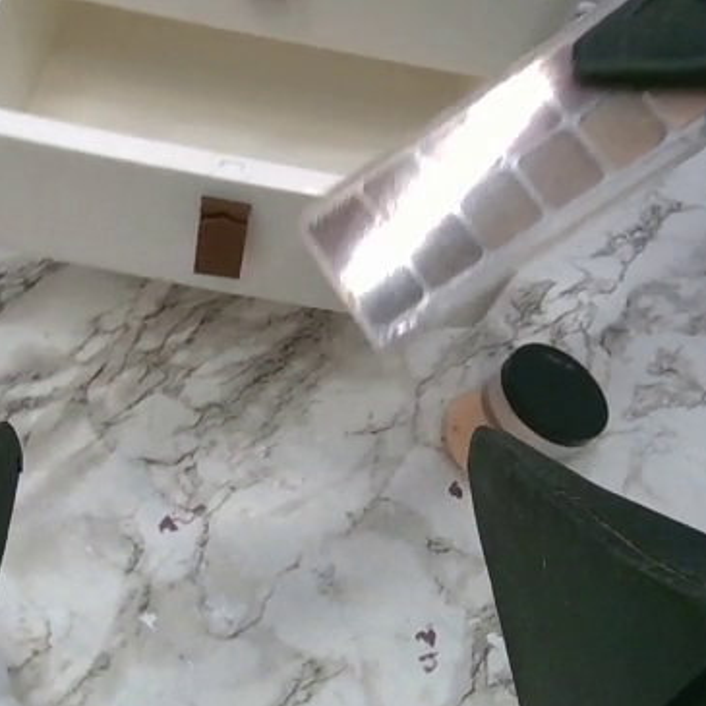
If the camera pans steadily, which direction, right or left, makes the brown handle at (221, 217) drop out of view soonest?
=> right
If a vertical line is drawn on the image halfway between the brown handle and the palette, is the palette to its right or left?
=> right
If the palette were moved to the opposite side of the gripper, would it then be to the right of the gripper from the camera's view?
=> no
